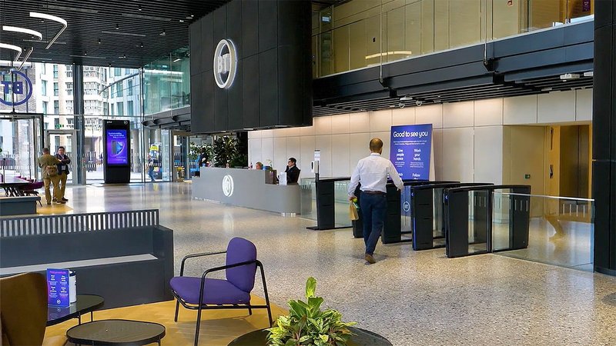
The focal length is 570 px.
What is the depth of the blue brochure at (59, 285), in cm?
415.2
